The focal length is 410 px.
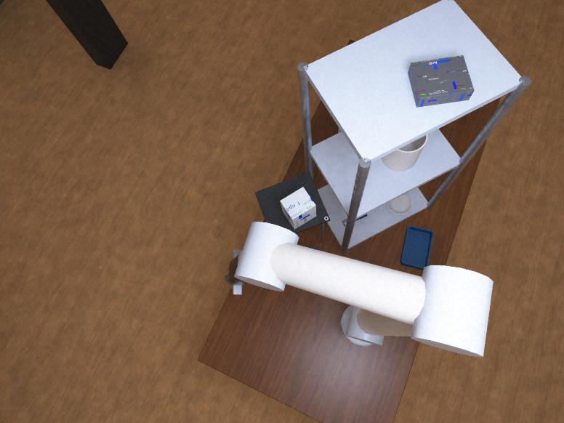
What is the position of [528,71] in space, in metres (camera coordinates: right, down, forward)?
(1.290, -0.731, 2.117)

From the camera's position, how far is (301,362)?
1.194 metres

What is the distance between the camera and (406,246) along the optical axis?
1272 mm

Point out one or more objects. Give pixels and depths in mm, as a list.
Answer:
- bowl (401,204): 1299 mm
- tray (416,247): 1268 mm
- box (299,208): 978 mm

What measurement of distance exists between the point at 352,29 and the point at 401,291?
81.62 inches

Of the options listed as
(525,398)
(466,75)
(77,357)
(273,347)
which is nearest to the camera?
(466,75)

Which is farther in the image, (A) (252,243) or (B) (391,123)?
(A) (252,243)

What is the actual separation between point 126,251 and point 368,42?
162.9 cm

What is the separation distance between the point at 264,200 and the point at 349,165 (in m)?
0.239

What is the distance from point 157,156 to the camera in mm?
2150

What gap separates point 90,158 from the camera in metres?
2.183

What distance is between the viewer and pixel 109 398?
5.858ft

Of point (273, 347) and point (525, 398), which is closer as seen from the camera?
point (273, 347)

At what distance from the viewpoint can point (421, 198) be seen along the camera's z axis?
4.277ft

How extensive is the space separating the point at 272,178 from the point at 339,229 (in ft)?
2.693

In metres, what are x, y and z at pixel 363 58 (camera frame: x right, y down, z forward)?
(0.147, -0.277, 0.736)

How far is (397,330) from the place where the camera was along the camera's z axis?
0.748 metres

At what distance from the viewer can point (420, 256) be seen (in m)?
1.259
